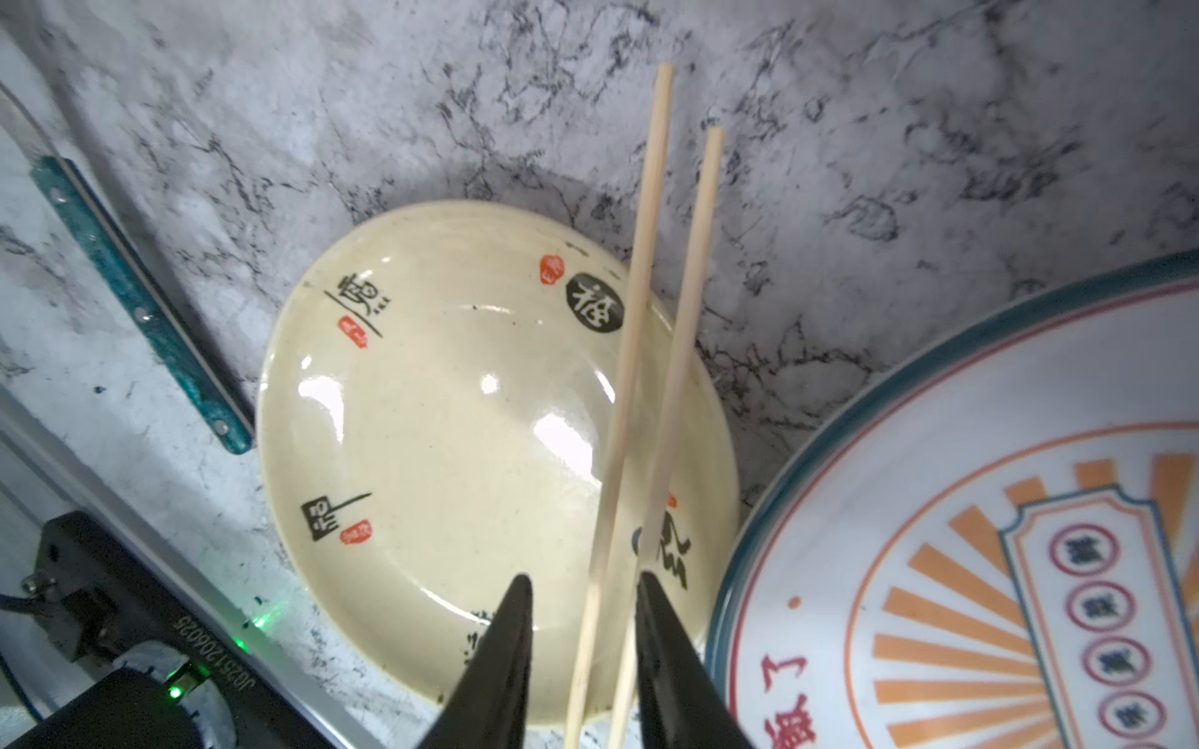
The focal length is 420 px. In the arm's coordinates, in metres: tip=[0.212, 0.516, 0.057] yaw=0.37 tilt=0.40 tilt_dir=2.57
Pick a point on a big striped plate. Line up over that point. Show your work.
Big striped plate: pixel (973, 454)
Going straight down, the gripper lands at: (612, 532)
Offset right in the image ~ 0.085 m
Offset up in the image ~ 0.031 m
Image right, in the arm's axes = (cos(yaw), sin(yaw)) = (cos(0.37), sin(0.37)) = (0.932, 0.362)
Image up, in the arm's axes = (-sin(yaw), cos(yaw)) = (-0.362, 0.932)
Move = offset right * image right + offset up * image up = 0.085 * (0.932, 0.362) + 0.031 * (-0.362, 0.932) = (0.068, 0.060) m
New position = tip + move = (0.212, 0.516) + (0.068, 0.060) = (0.280, 0.576) m
Distance to move = sqrt(0.068**2 + 0.060**2) = 0.091 m
Lined up to begin with (within 0.02 m)? 0.091 >= 0.02, so no
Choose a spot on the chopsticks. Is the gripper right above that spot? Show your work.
Chopsticks: pixel (648, 259)
Going straight down, the gripper lands at: (612, 532)
Offset right in the image ~ 0.009 m
Offset up in the image ~ 0.074 m
Image right, in the arm's axes = (cos(yaw), sin(yaw)) = (cos(0.37), sin(0.37)) = (0.932, 0.362)
Image up, in the arm's axes = (-sin(yaw), cos(yaw)) = (-0.362, 0.932)
Move = offset right * image right + offset up * image up = 0.009 * (0.932, 0.362) + 0.074 * (-0.362, 0.932) = (-0.018, 0.072) m
New position = tip + move = (0.212, 0.516) + (-0.018, 0.072) = (0.194, 0.588) m
Distance to move = sqrt((-0.018)**2 + 0.072**2) = 0.074 m
Lined up (within 0.02 m)? 0.074 >= 0.02, so no
